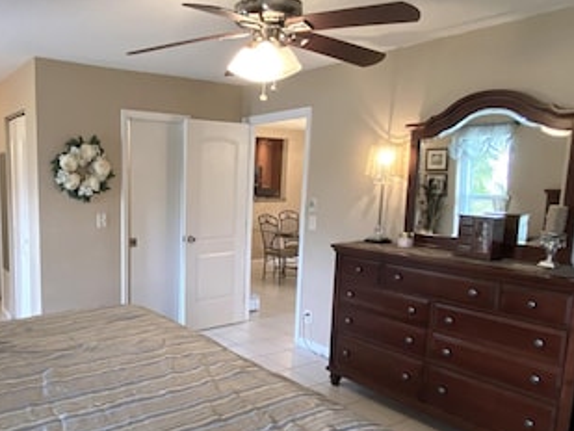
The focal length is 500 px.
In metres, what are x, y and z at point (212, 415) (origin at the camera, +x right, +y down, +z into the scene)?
(-0.25, 0.66, 1.58)

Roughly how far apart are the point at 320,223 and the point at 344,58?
202cm

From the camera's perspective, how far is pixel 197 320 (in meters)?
4.73

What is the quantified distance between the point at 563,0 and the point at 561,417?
6.91 feet

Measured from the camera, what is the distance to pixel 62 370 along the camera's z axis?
1.79 metres

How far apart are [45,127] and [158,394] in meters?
2.64

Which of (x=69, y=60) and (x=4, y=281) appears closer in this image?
(x=69, y=60)

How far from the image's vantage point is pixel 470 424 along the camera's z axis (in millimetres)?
3036

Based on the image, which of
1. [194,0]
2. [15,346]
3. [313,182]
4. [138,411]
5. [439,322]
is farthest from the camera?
[313,182]

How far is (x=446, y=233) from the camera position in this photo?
12.0 ft

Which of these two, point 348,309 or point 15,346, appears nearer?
point 15,346

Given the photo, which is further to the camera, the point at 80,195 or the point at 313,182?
the point at 313,182

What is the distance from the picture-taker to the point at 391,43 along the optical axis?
3746 mm

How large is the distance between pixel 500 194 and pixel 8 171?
4.04 m

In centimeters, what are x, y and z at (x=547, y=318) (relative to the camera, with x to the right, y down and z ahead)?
(121, 52, 280)

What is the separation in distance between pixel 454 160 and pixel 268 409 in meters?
2.46

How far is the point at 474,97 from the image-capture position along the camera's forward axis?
3.48 meters

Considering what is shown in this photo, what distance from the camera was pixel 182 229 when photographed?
4.51 meters

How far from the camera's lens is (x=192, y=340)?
2.27 meters

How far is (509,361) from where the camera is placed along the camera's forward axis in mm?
2914

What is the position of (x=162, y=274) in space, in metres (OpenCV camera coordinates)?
(-1.18, 0.55, 4.49)

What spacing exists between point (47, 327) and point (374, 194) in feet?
8.56

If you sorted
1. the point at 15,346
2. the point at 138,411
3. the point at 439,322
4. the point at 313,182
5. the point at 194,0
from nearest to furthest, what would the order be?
the point at 138,411 → the point at 15,346 → the point at 194,0 → the point at 439,322 → the point at 313,182
